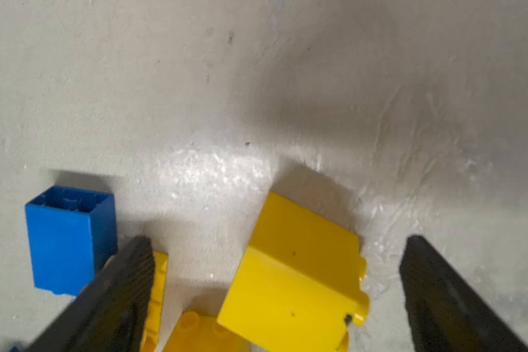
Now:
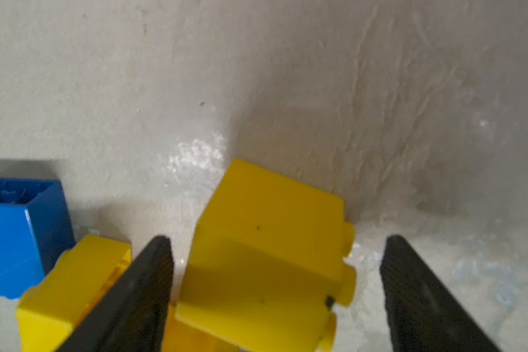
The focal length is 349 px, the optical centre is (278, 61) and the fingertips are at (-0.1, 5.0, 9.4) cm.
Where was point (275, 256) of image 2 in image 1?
[309, 278]
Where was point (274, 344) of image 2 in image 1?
[298, 351]
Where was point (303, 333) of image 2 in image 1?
[323, 344]
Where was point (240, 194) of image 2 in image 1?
[278, 224]
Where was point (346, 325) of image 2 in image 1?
[349, 345]
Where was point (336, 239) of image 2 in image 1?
[355, 268]
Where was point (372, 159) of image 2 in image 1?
[385, 205]
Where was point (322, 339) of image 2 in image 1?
[337, 351]
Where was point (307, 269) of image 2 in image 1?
[331, 290]
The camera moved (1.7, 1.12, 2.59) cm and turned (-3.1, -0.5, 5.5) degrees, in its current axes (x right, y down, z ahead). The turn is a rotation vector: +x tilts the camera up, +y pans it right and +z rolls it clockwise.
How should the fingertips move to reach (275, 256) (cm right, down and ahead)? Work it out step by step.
Match in image 1: (309, 278)
Lens distortion: small
With the camera's turn undone = (309, 278) rotated by (3.1, 0.5, -5.5) degrees = (330, 249)
Parallax in x = 330 - 275 = 55 px
Pixels from centre = 330 - 278 = 52 px
Depth = (focal length × move right - pixels from centre × move ahead) / parallax = (349 × 1.7 - 52 × 2.59) / 55 = (593.3 - 134.68) / 55 = 458.62 / 55 = 8.3 cm
Right of the camera ≈ -0.1 cm
Down from the camera ≈ 4.4 cm
From the fingertips = (right, down, depth) - fingertips = (-0.1, 4.4, 8.3) - (-0.1, 5.0, 9.4) = (0.0, -0.6, -1.1) cm
Would closing now pinch that exact spot? maybe
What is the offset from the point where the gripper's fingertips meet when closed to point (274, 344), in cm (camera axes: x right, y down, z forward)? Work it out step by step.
Match in image 1: (298, 351)
Lens distortion: small
With the camera's turn undone = (298, 351) rotated by (3.1, 0.5, -5.5) degrees = (326, 317)
Parallax in x = 326 - 274 = 52 px
Pixels from centre = 326 - 278 = 48 px
Depth = (focal length × move right - pixels from centre × move ahead) / parallax = (349 × 1.7 - 48 × 2.59) / 52 = (593.3 - 124.32) / 52 = 468.98 / 52 = 9.0 cm
Right of the camera ≈ -0.1 cm
Down from the camera ≈ 6.8 cm
From the fingertips = (right, down, depth) - fingertips = (-0.1, 6.8, 9.0) - (-0.1, 5.0, 9.4) = (0.0, 1.8, -0.4) cm
Would closing now pinch that exact spot? maybe
